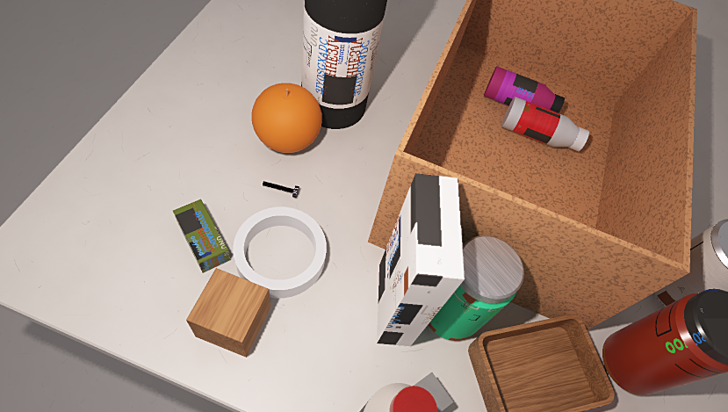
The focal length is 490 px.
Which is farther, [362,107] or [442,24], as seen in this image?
[442,24]

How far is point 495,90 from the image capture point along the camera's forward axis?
0.676m

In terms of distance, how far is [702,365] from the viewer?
0.416 metres

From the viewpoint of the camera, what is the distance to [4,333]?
1043 millimetres

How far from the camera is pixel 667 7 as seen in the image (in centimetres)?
60.3

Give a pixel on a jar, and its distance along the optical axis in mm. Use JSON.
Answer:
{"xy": [480, 288], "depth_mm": 415}

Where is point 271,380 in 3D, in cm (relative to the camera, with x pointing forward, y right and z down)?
(47.6, -8.9, 16.9)

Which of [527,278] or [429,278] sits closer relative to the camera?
[429,278]

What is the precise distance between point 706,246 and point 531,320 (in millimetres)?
192

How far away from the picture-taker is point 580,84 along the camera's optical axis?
0.732 metres

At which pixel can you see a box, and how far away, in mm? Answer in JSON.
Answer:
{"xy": [421, 260], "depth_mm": 357}

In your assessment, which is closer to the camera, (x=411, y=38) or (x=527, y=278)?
(x=527, y=278)

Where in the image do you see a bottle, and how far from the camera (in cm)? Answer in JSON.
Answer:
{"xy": [544, 125], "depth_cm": 64.3}

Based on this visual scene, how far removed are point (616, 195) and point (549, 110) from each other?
142mm

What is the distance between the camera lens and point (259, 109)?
563 mm

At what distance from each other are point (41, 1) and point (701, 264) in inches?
72.67

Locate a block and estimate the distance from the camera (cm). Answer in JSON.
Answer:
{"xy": [230, 312], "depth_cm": 45.0}

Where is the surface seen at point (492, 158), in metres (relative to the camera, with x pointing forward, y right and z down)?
(0.651, 0.170, -0.063)

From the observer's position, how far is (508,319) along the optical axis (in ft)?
1.775

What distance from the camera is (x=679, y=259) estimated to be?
16.21 inches

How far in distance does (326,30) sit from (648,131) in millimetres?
391
